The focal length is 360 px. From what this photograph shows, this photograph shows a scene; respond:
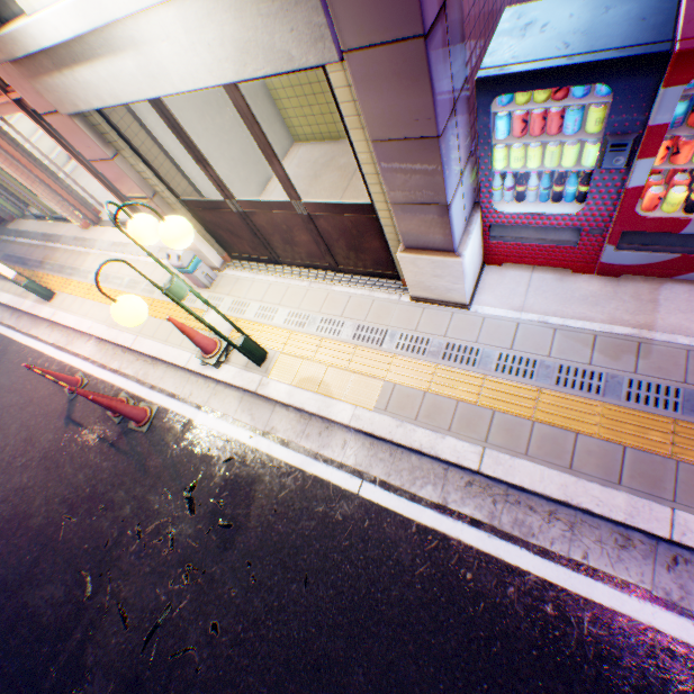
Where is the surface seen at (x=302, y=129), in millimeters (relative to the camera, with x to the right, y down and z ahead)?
(-837, -4039, 6723)

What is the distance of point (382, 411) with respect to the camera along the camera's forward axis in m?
3.87

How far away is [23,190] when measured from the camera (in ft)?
28.4

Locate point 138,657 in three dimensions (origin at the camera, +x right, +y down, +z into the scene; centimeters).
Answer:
(-218, 325, 376)

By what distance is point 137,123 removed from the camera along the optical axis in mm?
4318

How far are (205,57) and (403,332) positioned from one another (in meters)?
3.02

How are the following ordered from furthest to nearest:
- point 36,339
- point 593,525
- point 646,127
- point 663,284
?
point 36,339 → point 663,284 → point 593,525 → point 646,127

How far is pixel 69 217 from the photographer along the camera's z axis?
8122 millimetres

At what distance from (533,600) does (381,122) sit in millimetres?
3855

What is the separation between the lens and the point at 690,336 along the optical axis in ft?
10.5

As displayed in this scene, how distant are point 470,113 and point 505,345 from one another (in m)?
2.23

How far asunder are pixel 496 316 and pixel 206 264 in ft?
15.0

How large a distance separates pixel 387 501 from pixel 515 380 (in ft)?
5.76

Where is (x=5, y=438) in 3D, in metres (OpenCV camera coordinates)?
(-5.92, 1.58, 6.26)

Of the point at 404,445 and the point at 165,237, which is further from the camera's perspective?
the point at 404,445

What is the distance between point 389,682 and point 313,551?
1199 mm

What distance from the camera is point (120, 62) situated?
292cm

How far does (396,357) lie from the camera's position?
4102mm

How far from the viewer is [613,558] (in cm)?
284

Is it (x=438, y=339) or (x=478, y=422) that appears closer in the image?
(x=478, y=422)

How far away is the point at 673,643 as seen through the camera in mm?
2531

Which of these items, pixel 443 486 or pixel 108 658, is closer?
pixel 443 486

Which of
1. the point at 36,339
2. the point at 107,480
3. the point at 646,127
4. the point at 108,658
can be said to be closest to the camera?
the point at 646,127
